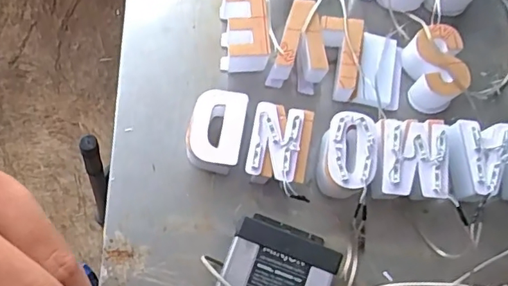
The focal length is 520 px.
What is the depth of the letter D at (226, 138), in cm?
57.5
